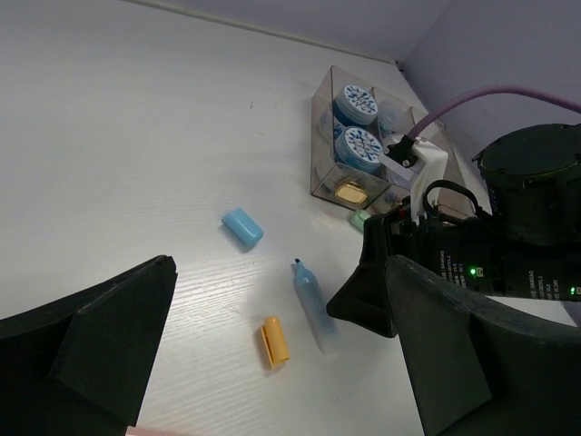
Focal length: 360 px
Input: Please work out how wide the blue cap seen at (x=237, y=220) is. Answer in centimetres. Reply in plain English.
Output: Edge to edge, the blue cap seen at (x=237, y=220) spans 2.3 cm.
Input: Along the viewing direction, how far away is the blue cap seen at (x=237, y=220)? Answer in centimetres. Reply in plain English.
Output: The blue cap seen at (x=237, y=220) lies at roughly 36.4 cm from the camera.
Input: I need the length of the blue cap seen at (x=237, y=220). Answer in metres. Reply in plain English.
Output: Physically, the blue cap seen at (x=237, y=220) is about 0.041 m in length.
